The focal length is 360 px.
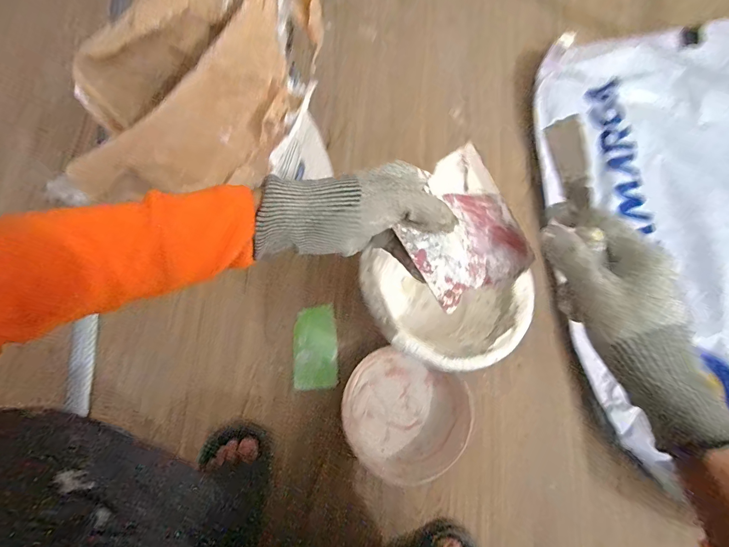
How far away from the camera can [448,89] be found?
0.839m

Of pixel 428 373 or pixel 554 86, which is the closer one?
pixel 428 373

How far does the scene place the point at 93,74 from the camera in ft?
1.365

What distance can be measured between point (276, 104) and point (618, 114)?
0.793 metres

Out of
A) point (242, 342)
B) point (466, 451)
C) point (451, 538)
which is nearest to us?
point (451, 538)

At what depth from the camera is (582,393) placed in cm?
64.5

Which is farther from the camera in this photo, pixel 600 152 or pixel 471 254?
pixel 600 152

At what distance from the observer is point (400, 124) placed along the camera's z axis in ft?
2.668

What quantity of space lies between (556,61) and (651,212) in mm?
379

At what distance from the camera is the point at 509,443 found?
0.640m

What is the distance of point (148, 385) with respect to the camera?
2.238 feet

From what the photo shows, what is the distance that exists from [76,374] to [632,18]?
1.506 m

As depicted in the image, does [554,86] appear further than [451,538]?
Yes

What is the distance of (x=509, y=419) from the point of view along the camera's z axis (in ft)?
2.119

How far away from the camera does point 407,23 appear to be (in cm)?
91.8

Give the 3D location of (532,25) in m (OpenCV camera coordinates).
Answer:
(0.419, -0.617, 0.897)

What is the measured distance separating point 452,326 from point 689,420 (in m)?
0.455

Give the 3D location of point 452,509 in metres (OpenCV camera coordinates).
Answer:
(0.148, 0.398, 0.606)

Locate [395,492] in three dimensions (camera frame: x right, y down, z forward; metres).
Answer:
(0.052, 0.367, 0.603)

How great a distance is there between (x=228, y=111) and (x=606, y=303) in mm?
425

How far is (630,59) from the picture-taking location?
2.778 feet

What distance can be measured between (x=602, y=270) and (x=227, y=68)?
417 millimetres

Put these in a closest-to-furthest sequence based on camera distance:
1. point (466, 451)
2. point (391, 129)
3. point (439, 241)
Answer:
1. point (439, 241)
2. point (466, 451)
3. point (391, 129)
